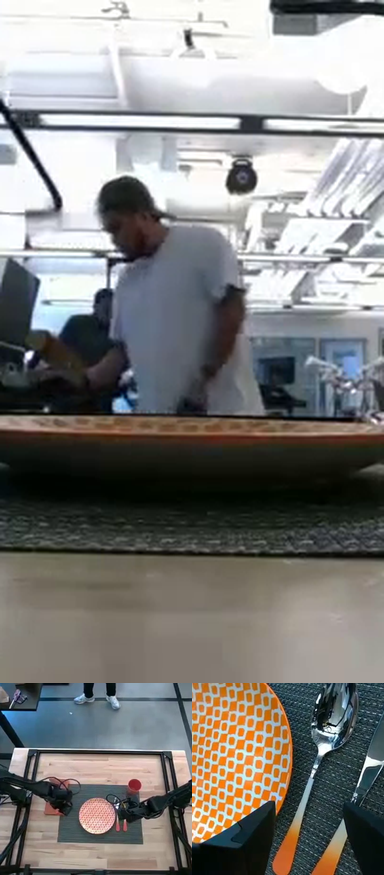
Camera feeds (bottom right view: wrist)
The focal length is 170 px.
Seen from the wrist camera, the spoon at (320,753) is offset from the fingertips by 0.5 inches to the right.
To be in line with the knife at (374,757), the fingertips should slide 2.2 inches to the right.
